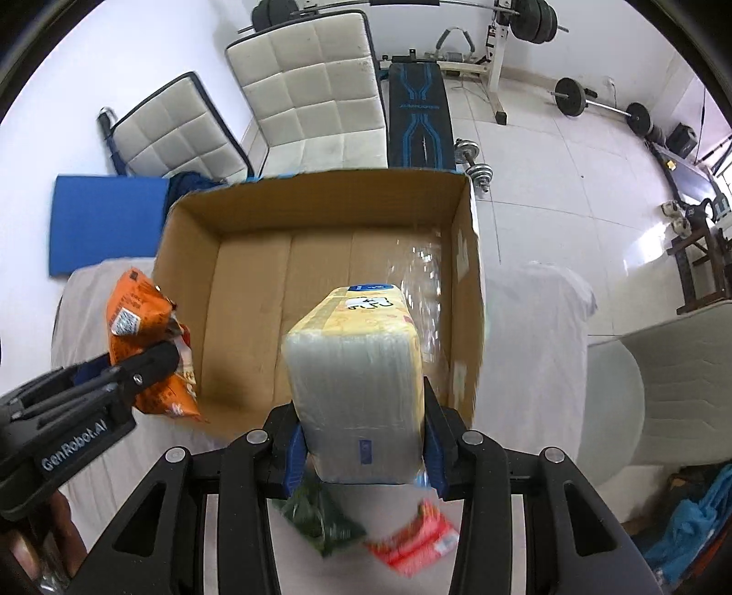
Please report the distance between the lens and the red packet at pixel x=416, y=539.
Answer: 9.5 inches
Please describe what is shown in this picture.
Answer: Black grippers hold an orange bag and a white and yellow plastic-wrapped pack by an open cardboard box on a covered table, in a room with chairs and weightlifting equipment.
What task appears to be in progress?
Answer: Packing items into a box.
